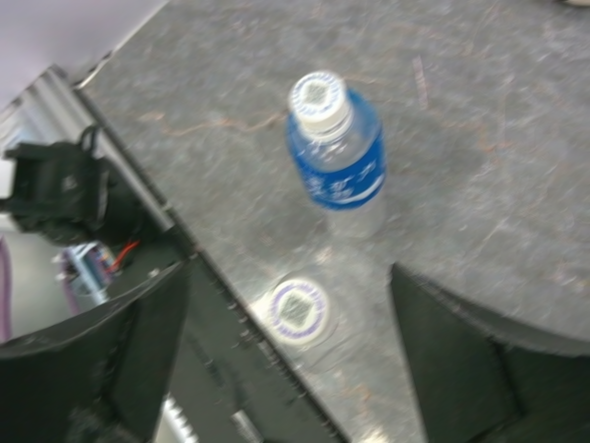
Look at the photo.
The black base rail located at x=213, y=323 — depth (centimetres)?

I'd estimate 38.9 centimetres.

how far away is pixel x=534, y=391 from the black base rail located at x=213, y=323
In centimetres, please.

Around 36.1 centimetres, point to point.

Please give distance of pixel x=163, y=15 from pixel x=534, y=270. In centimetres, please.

Straight line: 57.8 centimetres.

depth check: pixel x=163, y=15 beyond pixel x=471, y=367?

Yes.

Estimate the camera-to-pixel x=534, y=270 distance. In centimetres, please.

Maybe 33.0 centimetres.

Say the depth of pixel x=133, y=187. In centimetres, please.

45.6 centimetres or so.

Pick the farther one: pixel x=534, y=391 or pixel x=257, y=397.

Pixel x=257, y=397 lies farther out.

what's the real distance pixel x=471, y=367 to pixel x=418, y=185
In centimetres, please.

They're about 31.5 centimetres apart.

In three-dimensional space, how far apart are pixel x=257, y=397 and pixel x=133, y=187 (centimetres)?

29.2 centimetres or so.

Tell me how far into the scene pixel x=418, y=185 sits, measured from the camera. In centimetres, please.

37.5 centimetres from the camera.

